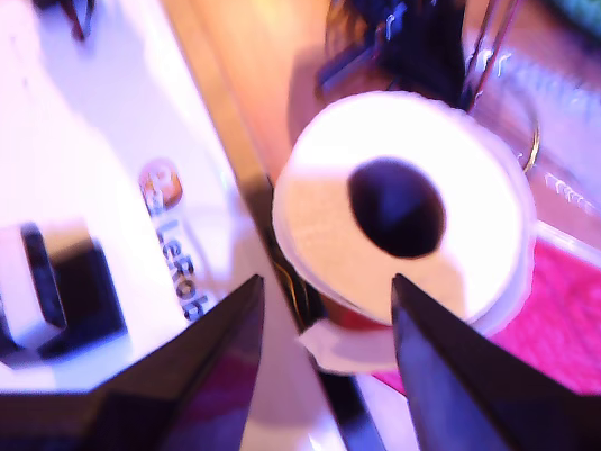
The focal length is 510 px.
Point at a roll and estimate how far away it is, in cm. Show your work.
Location: (324, 216)
Opposite edges: (273, 207), (535, 207)
Size in pixels = 535 - 273 = 262 px
Physical size ≈ 10.7 cm
Depth = focal length × physical size / size in pixels = 510 × 10.7 / 262 = 20.8 cm
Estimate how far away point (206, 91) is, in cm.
47.7
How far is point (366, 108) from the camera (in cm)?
21.7
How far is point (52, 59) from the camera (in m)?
0.494
